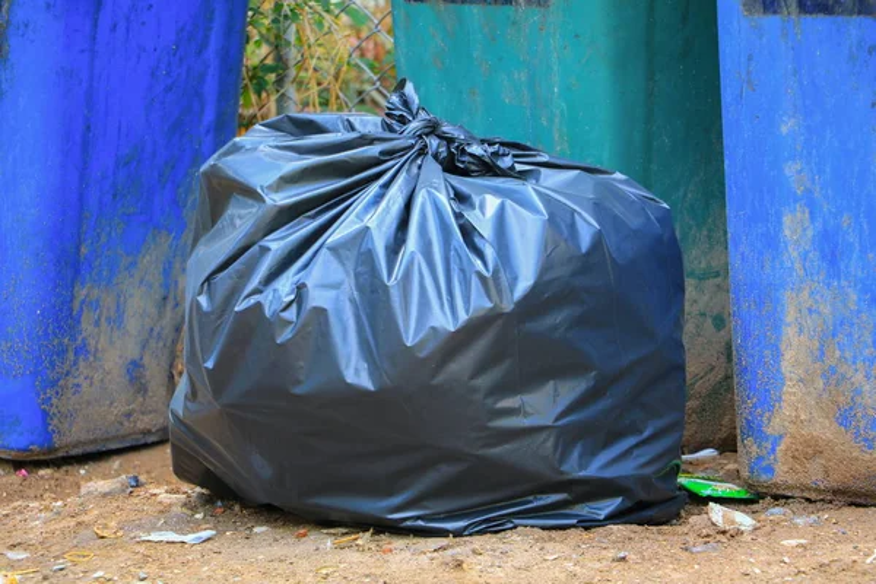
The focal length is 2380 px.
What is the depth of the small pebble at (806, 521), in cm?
423.0
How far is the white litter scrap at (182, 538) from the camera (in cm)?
425.4
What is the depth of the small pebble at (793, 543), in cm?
396.9
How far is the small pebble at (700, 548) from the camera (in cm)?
391.3
